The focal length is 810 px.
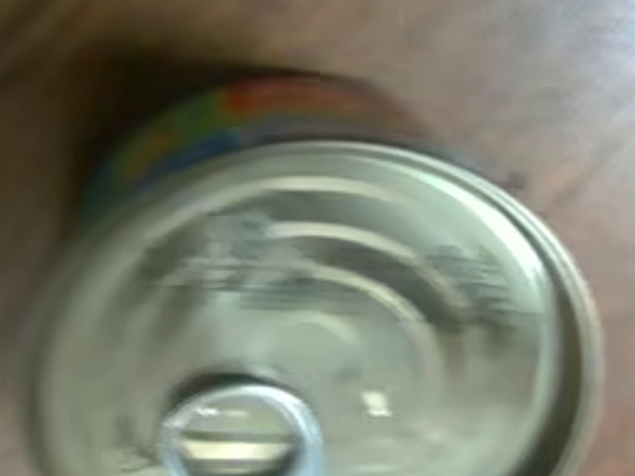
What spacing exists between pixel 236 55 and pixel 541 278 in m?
0.053

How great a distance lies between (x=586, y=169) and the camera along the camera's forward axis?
0.445 ft

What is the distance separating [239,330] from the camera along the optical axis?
10.5 cm

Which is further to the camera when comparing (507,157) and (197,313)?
(507,157)

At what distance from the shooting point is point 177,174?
0.093 meters

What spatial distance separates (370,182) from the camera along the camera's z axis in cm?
9.7

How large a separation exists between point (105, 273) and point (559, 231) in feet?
0.261

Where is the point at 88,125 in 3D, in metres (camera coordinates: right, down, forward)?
(-0.035, -0.017, 0.120)

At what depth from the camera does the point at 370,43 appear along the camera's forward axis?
12.0 cm

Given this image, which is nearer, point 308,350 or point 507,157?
point 308,350

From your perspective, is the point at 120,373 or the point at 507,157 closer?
the point at 120,373

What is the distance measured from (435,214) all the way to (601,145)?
4.7 centimetres

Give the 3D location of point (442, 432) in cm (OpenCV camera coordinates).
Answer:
(1.7, 2.7, 11.7)

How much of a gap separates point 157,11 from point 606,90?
0.071m

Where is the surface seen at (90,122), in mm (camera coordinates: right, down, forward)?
(-35, -18, 119)

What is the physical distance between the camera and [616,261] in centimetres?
14.5

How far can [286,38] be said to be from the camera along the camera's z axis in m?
0.118

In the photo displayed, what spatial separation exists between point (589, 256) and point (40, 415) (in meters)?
0.093

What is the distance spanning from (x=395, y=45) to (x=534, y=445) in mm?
60

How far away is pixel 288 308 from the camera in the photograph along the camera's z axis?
10.5 centimetres

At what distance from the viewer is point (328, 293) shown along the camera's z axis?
0.104m
